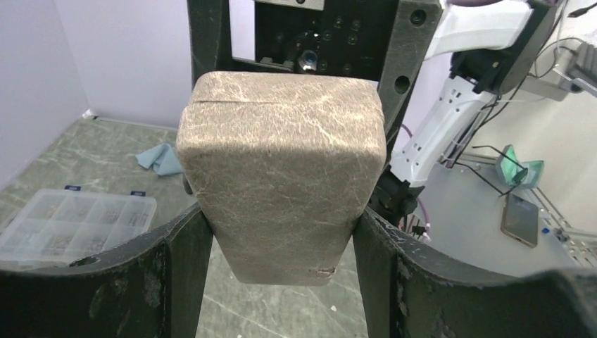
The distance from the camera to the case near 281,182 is 10.1 centimeters.
